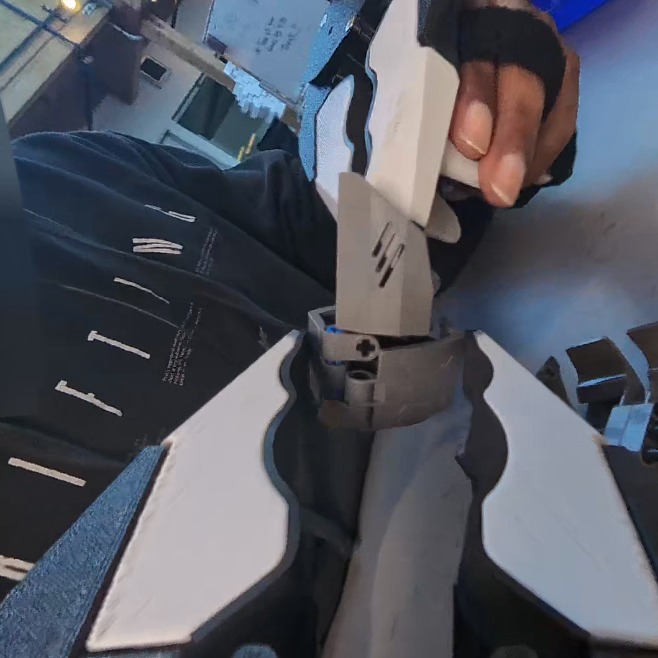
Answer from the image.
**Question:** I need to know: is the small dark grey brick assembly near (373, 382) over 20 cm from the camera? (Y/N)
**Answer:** N

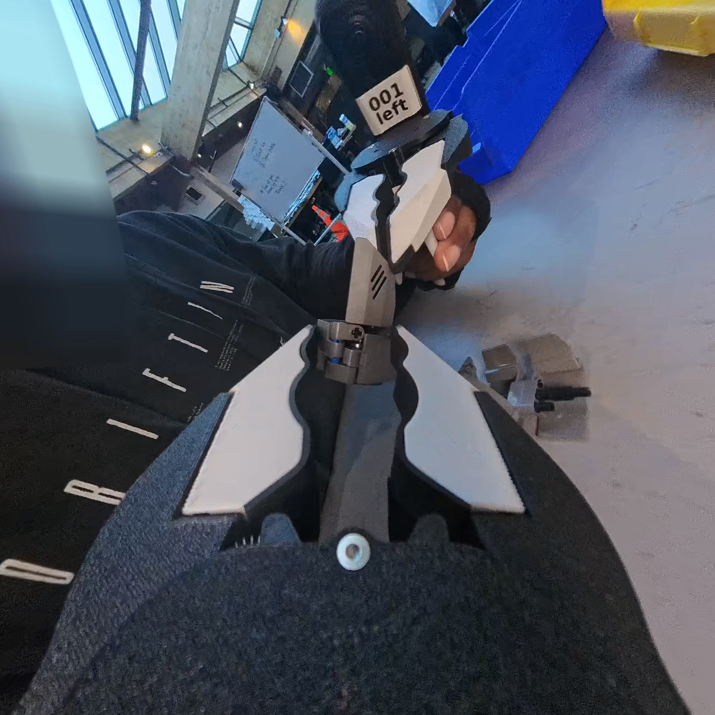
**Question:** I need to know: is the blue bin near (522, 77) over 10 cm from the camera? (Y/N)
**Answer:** Y

